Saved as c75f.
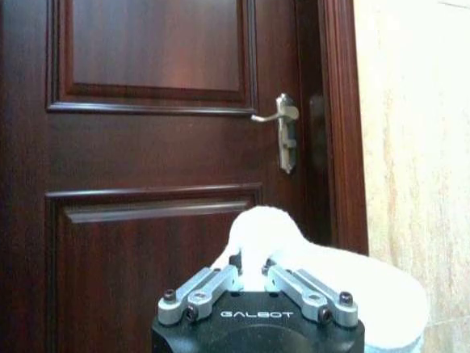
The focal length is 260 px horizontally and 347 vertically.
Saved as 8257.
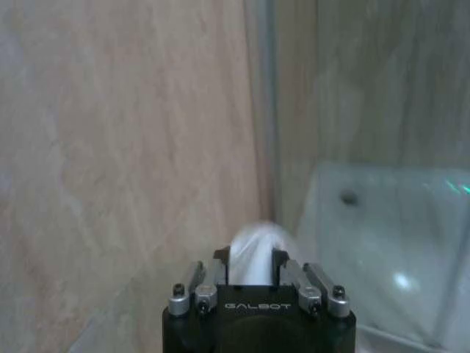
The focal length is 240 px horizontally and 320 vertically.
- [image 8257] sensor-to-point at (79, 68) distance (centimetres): 20.8
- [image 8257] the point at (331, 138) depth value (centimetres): 133.3
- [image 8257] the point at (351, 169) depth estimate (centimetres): 135.2
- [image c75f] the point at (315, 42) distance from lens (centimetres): 62.9
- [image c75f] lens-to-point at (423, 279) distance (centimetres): 63.4
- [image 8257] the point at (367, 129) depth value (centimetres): 124.7
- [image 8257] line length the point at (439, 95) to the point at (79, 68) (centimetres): 138.1
